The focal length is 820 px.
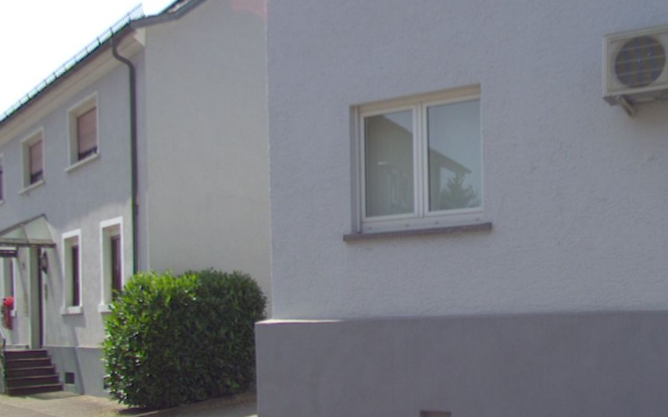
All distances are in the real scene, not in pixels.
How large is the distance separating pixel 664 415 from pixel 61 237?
1411cm

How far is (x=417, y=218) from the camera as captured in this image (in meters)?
8.13

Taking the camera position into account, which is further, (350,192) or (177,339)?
(177,339)

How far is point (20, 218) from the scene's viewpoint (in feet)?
66.6

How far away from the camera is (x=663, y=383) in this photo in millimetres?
6347

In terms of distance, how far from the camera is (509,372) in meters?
7.13

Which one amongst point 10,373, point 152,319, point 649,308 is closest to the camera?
point 649,308

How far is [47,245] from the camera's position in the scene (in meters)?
18.1

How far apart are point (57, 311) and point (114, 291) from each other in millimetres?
5245

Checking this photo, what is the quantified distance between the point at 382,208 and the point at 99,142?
28.8ft

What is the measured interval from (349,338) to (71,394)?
33.7ft

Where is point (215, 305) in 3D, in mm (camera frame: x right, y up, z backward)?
(-1845, -1521, -13199)

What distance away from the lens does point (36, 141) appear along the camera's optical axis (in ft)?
65.3

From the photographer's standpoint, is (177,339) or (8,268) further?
(8,268)

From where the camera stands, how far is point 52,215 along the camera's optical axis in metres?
18.3

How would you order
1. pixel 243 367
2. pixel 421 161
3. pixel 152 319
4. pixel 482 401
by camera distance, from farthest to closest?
1. pixel 243 367
2. pixel 152 319
3. pixel 421 161
4. pixel 482 401

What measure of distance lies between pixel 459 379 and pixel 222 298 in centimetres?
663

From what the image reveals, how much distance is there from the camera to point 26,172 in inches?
802

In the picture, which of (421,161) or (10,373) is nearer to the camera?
(421,161)

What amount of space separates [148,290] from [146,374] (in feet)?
4.13

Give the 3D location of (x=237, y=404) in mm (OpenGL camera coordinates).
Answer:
(-1550, -3067, -13148)

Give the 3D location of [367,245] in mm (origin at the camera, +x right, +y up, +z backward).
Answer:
(345, -363, -8259)

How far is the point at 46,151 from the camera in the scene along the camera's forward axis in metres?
18.7
